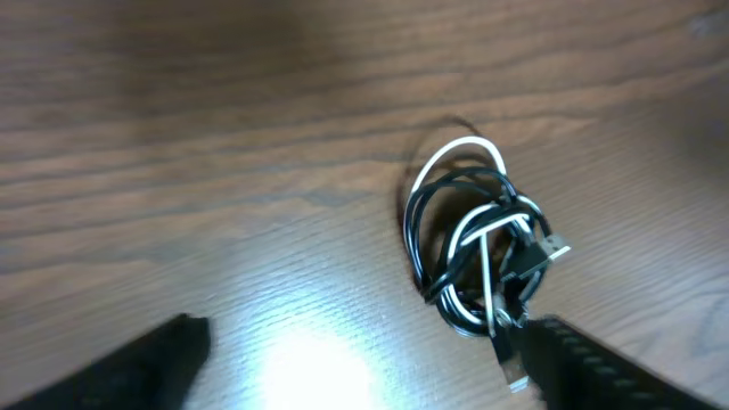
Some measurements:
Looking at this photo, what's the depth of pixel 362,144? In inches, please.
7.9 inches.

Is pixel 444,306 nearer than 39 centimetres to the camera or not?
yes

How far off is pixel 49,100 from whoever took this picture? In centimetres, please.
Looks like 15.7 centimetres.

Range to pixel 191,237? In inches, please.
7.1 inches.

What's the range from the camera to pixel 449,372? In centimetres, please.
Its depth is about 23.6 centimetres.

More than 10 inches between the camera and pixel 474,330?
no

